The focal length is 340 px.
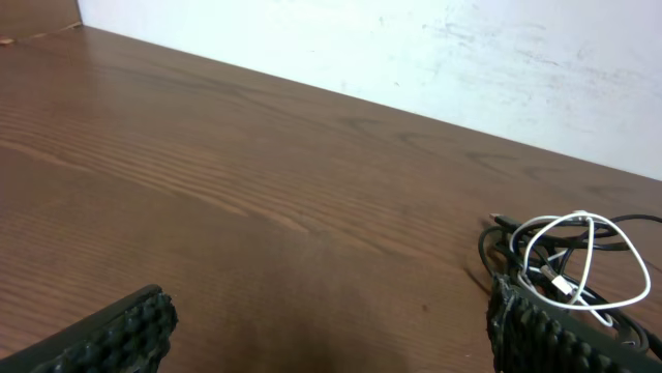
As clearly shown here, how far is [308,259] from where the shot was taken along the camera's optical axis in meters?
0.300

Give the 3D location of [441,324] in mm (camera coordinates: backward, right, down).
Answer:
(-274, 88, 113)

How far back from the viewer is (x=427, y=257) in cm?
33.0

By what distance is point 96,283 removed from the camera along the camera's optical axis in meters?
0.244

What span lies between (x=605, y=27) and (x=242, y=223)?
22.49 inches

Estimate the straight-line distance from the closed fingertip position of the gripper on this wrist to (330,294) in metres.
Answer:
0.189

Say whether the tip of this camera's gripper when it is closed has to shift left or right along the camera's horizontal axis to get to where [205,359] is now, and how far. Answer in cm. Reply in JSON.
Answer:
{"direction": "left", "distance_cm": 8.4}

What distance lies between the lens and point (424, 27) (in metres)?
0.518

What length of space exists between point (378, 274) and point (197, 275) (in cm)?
15.3

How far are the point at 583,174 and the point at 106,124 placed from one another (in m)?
0.699

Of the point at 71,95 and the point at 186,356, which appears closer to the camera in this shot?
the point at 186,356

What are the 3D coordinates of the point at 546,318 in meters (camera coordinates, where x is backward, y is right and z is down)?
(-0.075, 0.048, 0.030)

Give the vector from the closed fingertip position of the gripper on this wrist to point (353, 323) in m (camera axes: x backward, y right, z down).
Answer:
(-0.164, 0.016, 0.072)

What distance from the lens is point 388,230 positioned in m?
0.350

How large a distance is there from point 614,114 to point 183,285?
674 mm

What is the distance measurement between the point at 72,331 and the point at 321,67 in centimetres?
56.7

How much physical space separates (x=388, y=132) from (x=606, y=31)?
344 mm

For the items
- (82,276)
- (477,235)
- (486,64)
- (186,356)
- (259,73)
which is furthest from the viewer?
(259,73)

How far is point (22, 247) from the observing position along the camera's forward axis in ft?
0.834

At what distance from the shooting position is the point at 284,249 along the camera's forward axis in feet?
0.996

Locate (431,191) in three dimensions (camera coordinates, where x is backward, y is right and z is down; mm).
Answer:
(-422, 123, 6)

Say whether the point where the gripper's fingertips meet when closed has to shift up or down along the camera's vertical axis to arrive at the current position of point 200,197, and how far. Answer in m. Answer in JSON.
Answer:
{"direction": "up", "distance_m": 0.023}

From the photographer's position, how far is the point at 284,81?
597 millimetres

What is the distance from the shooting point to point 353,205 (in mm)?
371

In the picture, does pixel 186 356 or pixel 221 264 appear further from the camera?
pixel 221 264

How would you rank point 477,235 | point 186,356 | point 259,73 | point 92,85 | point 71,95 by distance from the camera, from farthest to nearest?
point 259,73 → point 92,85 → point 71,95 → point 477,235 → point 186,356

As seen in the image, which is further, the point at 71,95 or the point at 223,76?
the point at 223,76
